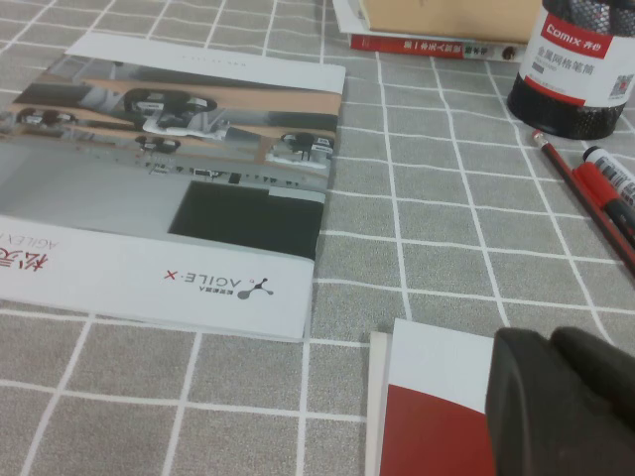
What is the depth value of the pen seen at [578, 185] (mm)? Digits only.
390
what is distance of the holder seen at [580, 62] to the camera
Report lengths in mm. Digits only.
412
Which has more distance from the camera: the point at [392, 393] or the point at [326, 206]?
point at [326, 206]
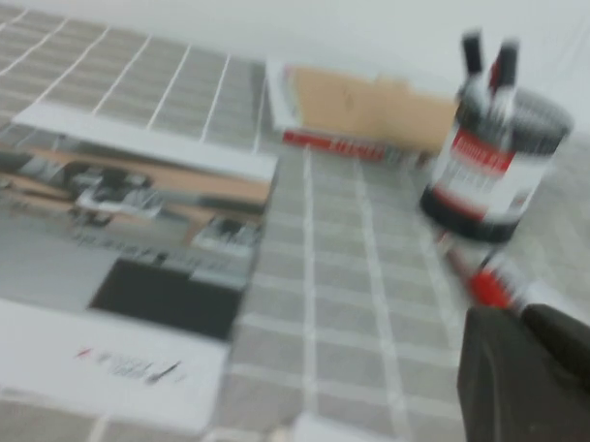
What is the depth value of the holder seen at [492, 161] (mm)? Digits only.
446
what is distance of the point at [582, 101] to the camera
Report lengths in mm. Digits only.
765
Which has more distance from the camera: the point at [1, 103] or the point at [169, 66]?
point at [169, 66]
